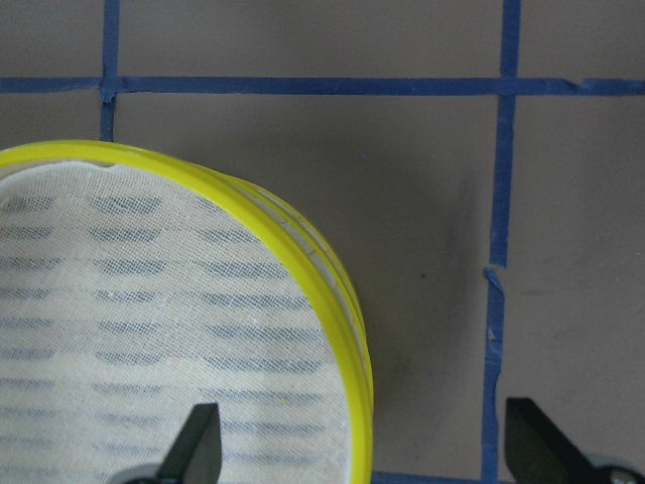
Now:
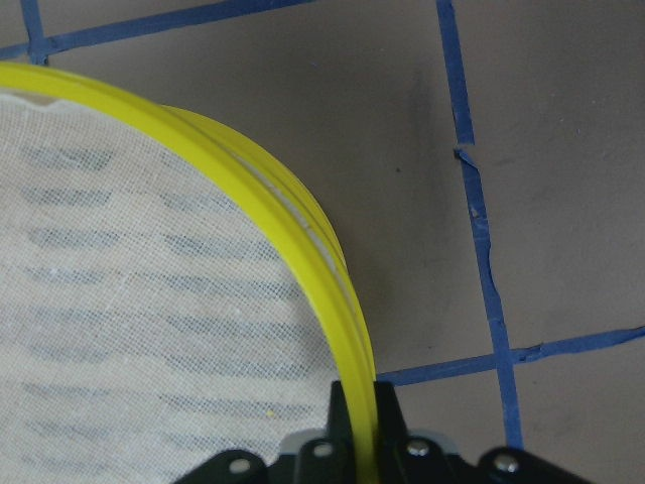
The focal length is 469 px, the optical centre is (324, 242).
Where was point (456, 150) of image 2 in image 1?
[485, 270]
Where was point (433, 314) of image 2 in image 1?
[427, 425]
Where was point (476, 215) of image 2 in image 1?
[492, 338]
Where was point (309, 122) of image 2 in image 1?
[346, 210]
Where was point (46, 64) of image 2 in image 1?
[113, 101]
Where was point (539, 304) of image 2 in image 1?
hidden
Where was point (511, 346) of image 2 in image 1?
[499, 477]
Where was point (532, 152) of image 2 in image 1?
[563, 289]
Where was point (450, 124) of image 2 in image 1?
[486, 243]
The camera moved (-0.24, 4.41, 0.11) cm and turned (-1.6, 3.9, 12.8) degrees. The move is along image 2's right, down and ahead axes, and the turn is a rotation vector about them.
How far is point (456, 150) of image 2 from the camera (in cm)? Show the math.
In image 1: (485, 270)
Lens distortion: small
Corrected for the turn = (485, 270) rotated by (1.6, -3.9, -12.8) degrees = (451, 224)
Disparity in y = 224 - 150 = 74 px
Pixels from centre = 224 - 242 = -18 px
Depth = (focal length * move down - pixels from centre * move ahead) / disparity = (469 * 4.41 - (-18) * 0.11) / 74 = (2068.29 - (-1.98)) / 74 = 2070.27 / 74 = 28.0 cm
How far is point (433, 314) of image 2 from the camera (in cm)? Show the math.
In image 1: (427, 425)
Lens distortion: small
Corrected for the turn = (427, 425) rotated by (1.6, -3.9, -12.8) degrees = (429, 384)
Disparity in y = 384 - 314 = 70 px
Pixels from centre = 384 - 242 = 142 px
Depth = (focal length * move down - pixels from centre * move ahead) / disparity = (469 * 4.41 - 142 * 0.11) / 70 = (2068.29 - 15.62) / 70 = 2052.67 / 70 = 29.3 cm
